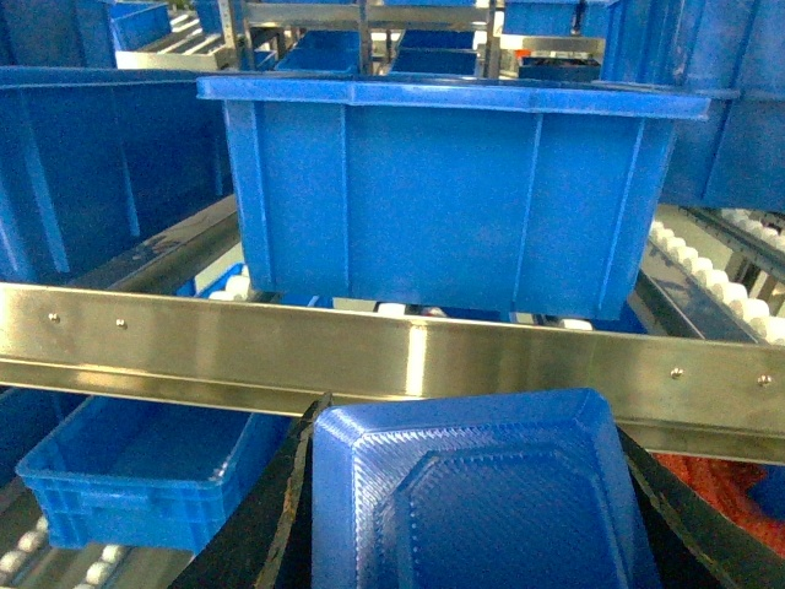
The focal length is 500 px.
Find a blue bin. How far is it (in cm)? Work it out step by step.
Position in the image: (497, 490)
Endpoints: (313, 488), (632, 488)
Size in pixels = 632 − 313 = 319 px
Physical size ≈ 4.4 cm
Distance = focal length × physical size / size in pixels = 500 × 4.4 / 319 = 6.9 cm
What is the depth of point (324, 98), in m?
0.33
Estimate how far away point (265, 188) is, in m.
0.37
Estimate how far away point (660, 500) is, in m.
0.07
